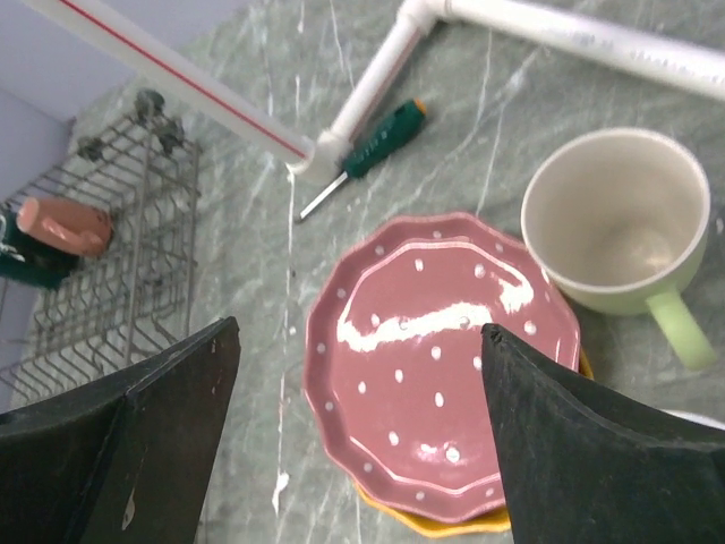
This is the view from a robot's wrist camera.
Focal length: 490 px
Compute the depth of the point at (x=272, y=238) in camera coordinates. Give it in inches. Looks like 19.5 in.
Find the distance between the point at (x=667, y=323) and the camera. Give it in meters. About 0.211 m from the camera.
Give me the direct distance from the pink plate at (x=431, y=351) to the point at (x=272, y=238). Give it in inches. Around 9.0 in.
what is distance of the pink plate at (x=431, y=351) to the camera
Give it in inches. Roughly 13.0 in.
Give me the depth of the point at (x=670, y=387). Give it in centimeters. Looks like 27.7 cm.
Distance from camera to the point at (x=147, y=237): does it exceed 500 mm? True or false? true
